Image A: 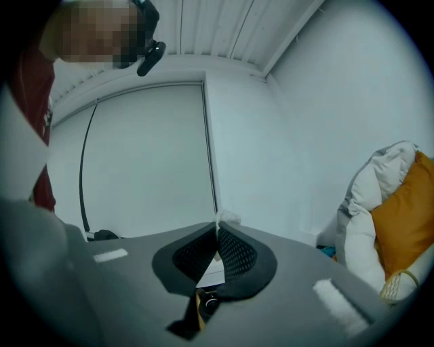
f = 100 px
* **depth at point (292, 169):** 105.3 cm.
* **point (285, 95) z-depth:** 105.9 cm.
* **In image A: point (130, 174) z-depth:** 87.9 cm.
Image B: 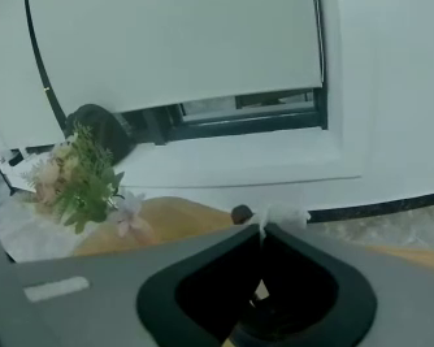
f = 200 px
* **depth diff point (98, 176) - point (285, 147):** -47.5 cm.
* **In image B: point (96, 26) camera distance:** 78.6 cm.
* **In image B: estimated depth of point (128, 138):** 116.4 cm.
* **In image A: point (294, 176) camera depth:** 104.8 cm.
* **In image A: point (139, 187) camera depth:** 88.2 cm.
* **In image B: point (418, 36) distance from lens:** 28.7 cm.
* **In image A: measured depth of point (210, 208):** 99.8 cm.
